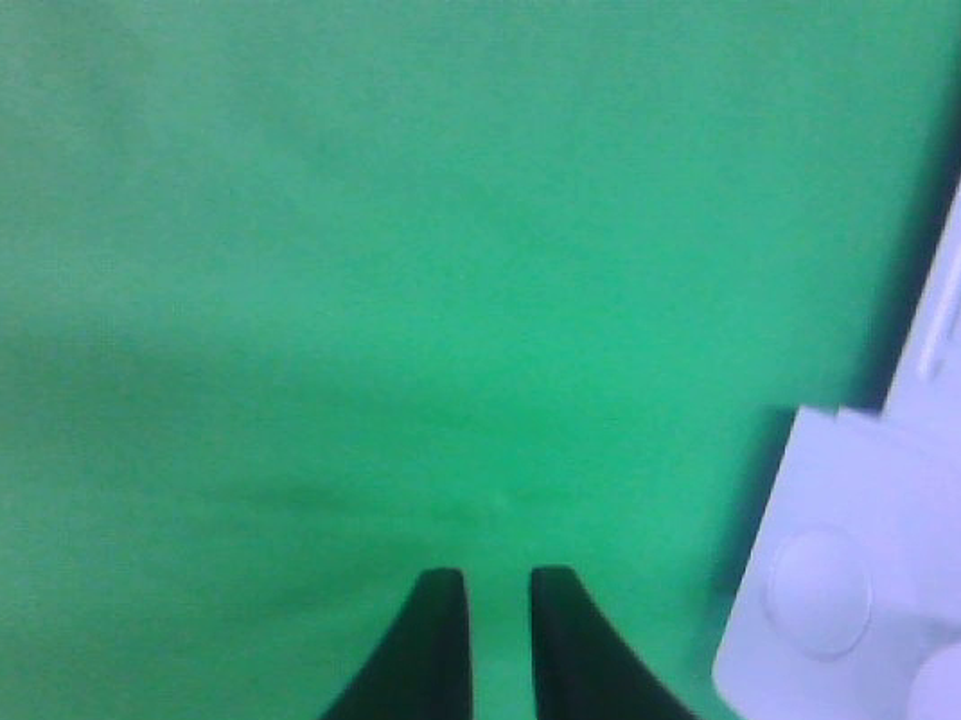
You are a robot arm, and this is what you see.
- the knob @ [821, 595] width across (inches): 1.2
